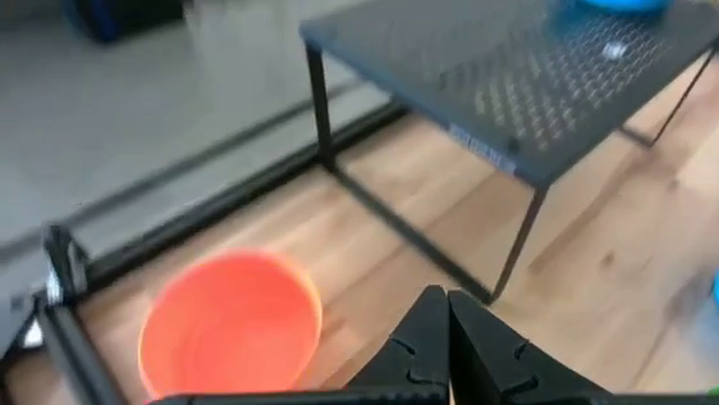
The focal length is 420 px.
If the gripper moves 70 mm in the direction it points, is it still short of the orange bowl seen at (230, 319), or not? Reply YES or NO.
YES

Left or right of the claw is the orange bowl seen at (230, 319)?
From what I can see, left.

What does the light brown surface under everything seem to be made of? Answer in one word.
Wood

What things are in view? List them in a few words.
Orange bowl, dark metal stand, blue object, black gripper, black frame, wooden surface

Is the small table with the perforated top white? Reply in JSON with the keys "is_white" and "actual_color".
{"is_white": false, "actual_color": "dark grey"}

Give the vertical distance between the gripper's pointing direction and the orange bowl seen at (230, 319) in the hand-mounted camera view. (Unit: millimeters)
It's 115 mm down.

